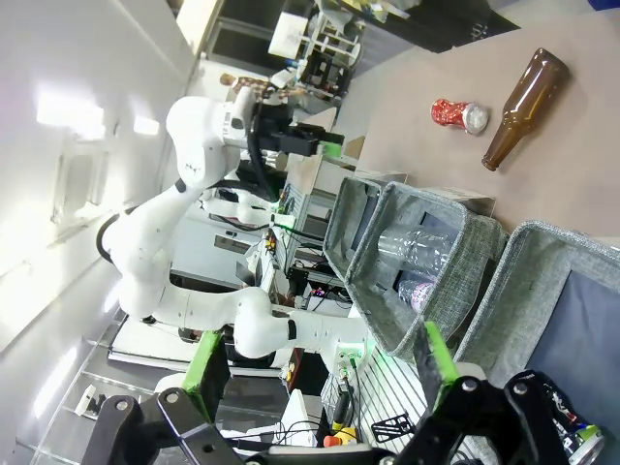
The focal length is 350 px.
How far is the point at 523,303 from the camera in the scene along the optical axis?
1.150ft

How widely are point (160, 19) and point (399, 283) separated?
14.404 ft

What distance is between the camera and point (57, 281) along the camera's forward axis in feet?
8.10

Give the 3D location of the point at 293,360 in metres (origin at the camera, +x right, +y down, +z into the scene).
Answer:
(-0.119, 0.812, 2.261)

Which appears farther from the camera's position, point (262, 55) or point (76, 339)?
point (262, 55)

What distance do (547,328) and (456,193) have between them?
0.874 feet

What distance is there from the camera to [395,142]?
85.3 cm

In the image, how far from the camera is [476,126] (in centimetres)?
51.5

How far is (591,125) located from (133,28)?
3930 millimetres

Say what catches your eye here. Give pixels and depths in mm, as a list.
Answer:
- basket (543, 254): 328 mm

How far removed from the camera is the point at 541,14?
117.4 cm

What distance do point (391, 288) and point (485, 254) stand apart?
0.29 meters

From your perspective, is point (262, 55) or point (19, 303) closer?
point (19, 303)

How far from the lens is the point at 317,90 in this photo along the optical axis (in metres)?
4.58

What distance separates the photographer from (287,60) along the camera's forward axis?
4843 mm

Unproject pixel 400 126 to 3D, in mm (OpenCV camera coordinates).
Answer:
(229, -289, 847)

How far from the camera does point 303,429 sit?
108.4 cm

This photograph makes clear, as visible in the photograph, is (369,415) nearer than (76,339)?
Yes
